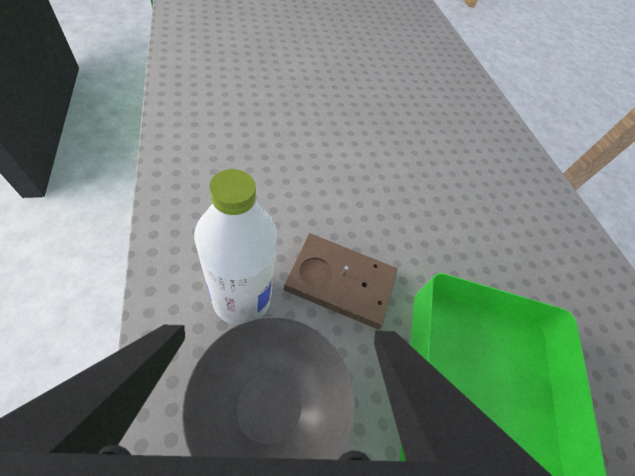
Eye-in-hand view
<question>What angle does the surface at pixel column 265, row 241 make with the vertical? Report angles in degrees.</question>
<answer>27</answer>
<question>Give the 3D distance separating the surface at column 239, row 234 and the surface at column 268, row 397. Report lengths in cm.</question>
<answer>18.1</answer>
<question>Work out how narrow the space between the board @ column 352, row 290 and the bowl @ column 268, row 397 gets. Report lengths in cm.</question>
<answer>5.7</answer>
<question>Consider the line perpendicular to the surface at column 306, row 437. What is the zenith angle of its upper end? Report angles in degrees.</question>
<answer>38</answer>
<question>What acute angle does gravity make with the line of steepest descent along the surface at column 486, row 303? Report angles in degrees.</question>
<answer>0</answer>
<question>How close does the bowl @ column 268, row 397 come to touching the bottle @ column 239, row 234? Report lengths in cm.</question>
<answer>1.6</answer>
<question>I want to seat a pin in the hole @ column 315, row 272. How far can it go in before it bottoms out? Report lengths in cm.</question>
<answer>0.5</answer>
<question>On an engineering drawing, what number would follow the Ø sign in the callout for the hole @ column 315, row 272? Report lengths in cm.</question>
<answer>3.9</answer>
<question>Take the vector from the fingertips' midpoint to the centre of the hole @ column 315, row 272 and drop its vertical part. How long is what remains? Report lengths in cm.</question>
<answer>15.5</answer>
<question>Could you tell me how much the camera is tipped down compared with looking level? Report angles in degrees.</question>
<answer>56</answer>
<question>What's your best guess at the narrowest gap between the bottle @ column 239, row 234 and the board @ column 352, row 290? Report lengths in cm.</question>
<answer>1.5</answer>
